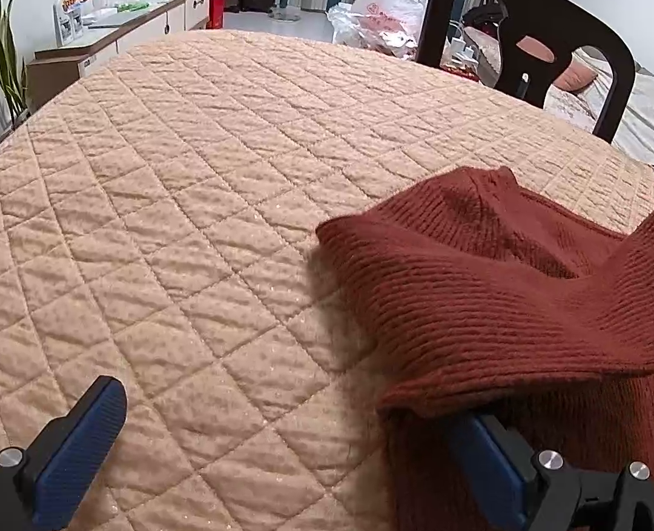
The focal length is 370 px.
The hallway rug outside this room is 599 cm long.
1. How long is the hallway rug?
The hallway rug is 599 cm long.
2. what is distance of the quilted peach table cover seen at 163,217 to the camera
Approximately 16.7 cm.
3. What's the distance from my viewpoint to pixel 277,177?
Approximately 20.0 cm.
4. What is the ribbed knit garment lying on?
A quilted table cover
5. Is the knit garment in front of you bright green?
No, it's a rusty red-brown.
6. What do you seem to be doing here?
Handling or folding a knit garment
